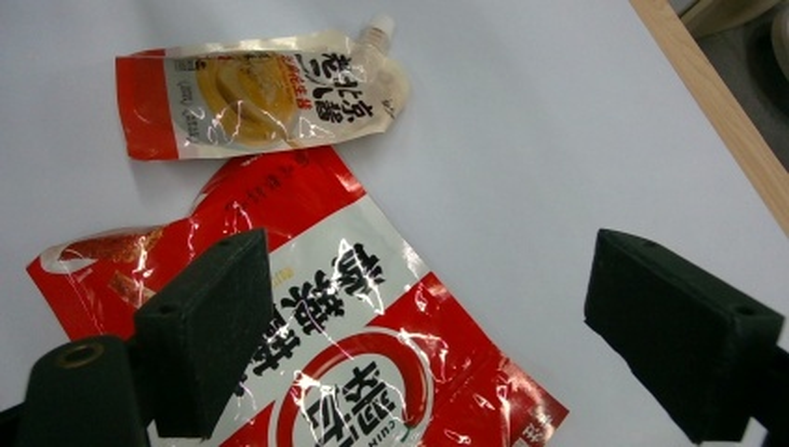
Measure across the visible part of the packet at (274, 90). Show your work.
Actual span: about 16.0 cm
Edges: (119, 114), (403, 72)
Span in the image = sqrt((403 - 119)^2 + (114 - 72)^2) = 287 px
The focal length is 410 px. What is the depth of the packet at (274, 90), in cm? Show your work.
Distance = focal length * actual span / span in the image = 410 * 16.0 / 287 = 22.9 cm
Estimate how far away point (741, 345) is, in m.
0.063
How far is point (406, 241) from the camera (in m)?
0.237
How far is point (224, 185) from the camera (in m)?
0.200
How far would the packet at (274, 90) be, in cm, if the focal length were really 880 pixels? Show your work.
Distance = focal length * actual span / span in the image = 880 * 16.0 / 287 = 49.1 cm
